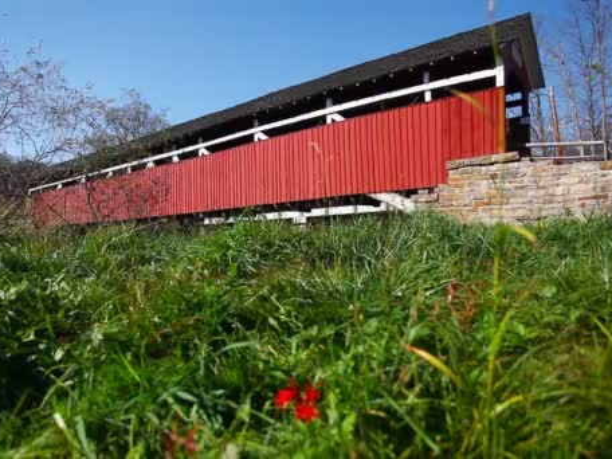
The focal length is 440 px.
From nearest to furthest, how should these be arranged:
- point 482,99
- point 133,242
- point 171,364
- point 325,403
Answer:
point 325,403, point 171,364, point 133,242, point 482,99

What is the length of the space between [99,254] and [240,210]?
9673 millimetres

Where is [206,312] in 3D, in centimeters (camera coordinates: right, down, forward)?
(-44, 36, 187)

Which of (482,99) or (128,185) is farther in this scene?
(128,185)

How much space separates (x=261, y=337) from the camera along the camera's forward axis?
5.95 feet

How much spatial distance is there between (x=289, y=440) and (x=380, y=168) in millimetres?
9477

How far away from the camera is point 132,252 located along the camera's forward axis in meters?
3.69

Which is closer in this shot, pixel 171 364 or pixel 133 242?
pixel 171 364

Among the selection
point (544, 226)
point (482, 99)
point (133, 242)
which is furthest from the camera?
point (482, 99)

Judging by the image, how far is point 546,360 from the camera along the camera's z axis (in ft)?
4.28

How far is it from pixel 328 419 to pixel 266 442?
17cm

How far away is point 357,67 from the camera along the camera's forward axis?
12324 mm

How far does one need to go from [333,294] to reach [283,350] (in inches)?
25.1

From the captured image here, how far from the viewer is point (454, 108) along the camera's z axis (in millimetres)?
9049

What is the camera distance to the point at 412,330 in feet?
4.43

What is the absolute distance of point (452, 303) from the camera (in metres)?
1.95

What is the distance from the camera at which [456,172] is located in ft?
29.3

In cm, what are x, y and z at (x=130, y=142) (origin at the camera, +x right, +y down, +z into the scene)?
(-525, -260, 1276)

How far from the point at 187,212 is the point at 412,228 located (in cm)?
1188

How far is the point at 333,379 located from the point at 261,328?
2.39 ft

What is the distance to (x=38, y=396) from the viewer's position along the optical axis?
1.43 meters

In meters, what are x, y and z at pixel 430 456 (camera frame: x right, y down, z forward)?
(0.28, 0.52, 1.02)

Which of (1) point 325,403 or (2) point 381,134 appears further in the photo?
(2) point 381,134
